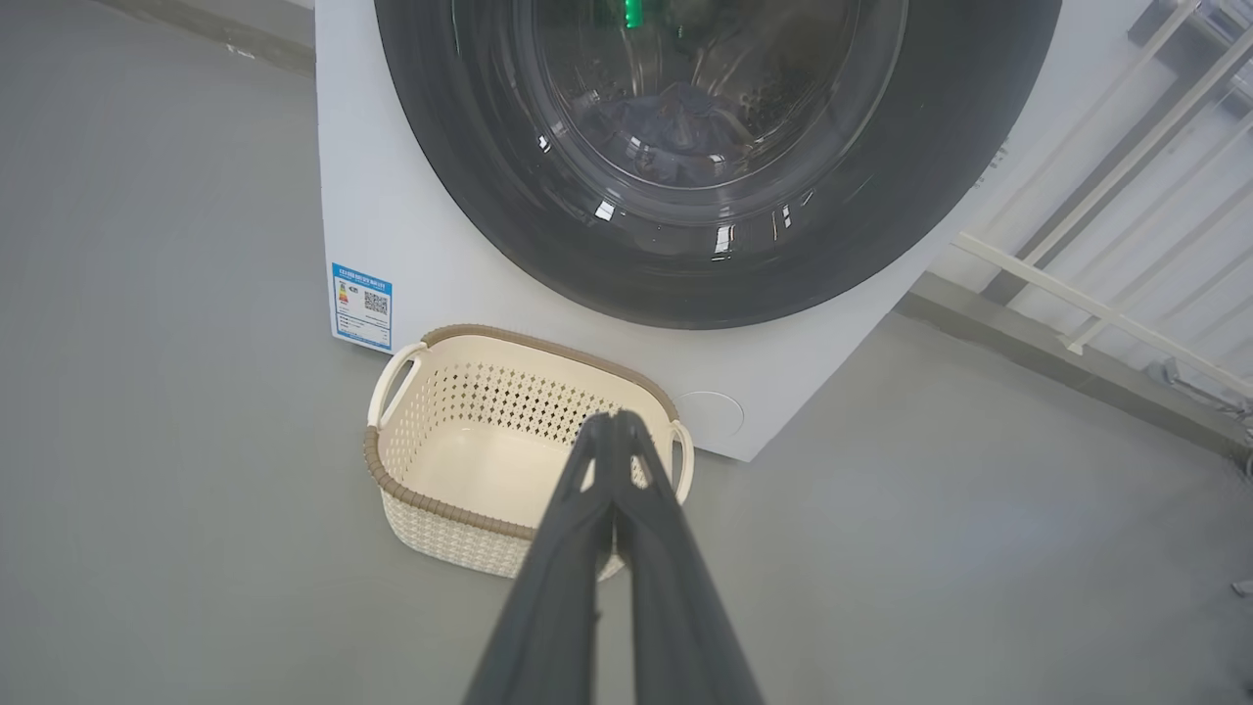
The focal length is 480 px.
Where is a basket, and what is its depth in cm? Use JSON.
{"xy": [472, 434], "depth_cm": 57.1}
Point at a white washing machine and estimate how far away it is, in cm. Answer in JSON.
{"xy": [659, 182], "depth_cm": 45.7}
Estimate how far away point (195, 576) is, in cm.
38.1
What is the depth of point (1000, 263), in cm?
135.5
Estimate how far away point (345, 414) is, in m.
0.533
